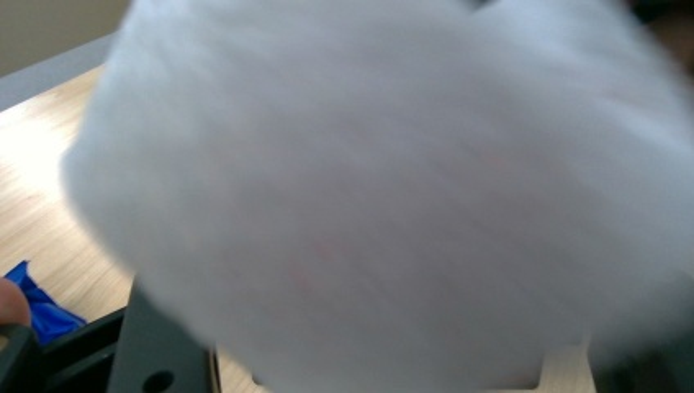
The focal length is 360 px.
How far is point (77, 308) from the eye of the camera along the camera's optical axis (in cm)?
20.4

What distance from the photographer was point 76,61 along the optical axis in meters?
1.360

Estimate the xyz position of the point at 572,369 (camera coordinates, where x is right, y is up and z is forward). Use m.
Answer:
(0.107, -0.082, 0.168)

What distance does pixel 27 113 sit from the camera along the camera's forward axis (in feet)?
1.192

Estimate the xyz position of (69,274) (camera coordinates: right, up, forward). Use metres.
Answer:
(-0.174, -0.049, 0.222)

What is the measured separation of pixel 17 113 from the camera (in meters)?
0.365

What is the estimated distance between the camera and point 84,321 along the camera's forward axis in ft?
0.570

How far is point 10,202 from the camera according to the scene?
27.1 cm

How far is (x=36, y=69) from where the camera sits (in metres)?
1.264

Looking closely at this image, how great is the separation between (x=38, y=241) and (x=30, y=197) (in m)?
0.056

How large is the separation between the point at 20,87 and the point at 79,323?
155.2 centimetres

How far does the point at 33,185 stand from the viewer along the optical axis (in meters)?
0.283
